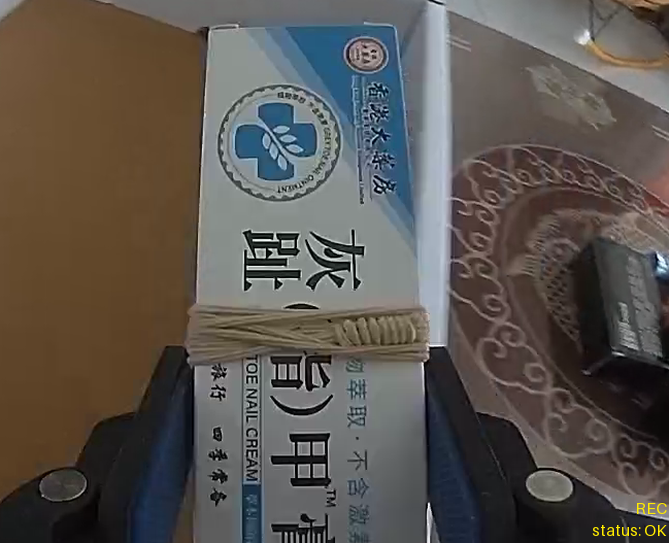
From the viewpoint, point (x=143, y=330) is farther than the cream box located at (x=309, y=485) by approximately 204 millimeters.
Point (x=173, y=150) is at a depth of 386 millimeters.
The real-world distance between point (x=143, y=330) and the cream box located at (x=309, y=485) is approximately 224 millimeters.
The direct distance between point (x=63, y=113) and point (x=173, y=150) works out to 77 millimeters.
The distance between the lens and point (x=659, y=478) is 373 millimeters.
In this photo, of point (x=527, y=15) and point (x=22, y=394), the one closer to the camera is point (x=22, y=394).
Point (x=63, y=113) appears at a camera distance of 369 millimeters.
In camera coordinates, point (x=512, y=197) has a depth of 491 millimeters.
